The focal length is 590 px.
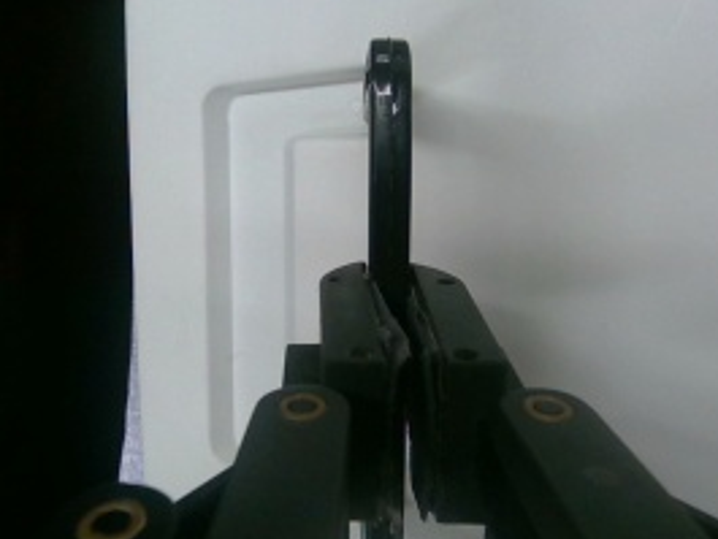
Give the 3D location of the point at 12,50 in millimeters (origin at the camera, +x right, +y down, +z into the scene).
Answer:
(-537, -340, 890)

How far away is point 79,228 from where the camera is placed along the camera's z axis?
1017mm

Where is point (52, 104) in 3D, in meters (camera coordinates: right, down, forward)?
(-0.504, -0.272, 0.949)

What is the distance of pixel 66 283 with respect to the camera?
101.3 centimetres

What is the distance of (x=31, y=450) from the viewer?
987 millimetres

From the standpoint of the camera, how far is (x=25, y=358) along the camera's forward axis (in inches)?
38.55

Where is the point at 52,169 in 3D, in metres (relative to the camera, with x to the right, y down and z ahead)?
(-0.517, -0.169, 0.972)

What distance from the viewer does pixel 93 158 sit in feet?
3.309

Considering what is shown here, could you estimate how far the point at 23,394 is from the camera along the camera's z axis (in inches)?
38.45

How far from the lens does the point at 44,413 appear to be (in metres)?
1.002

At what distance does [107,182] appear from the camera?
1.030 m

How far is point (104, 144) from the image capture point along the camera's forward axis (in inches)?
39.88
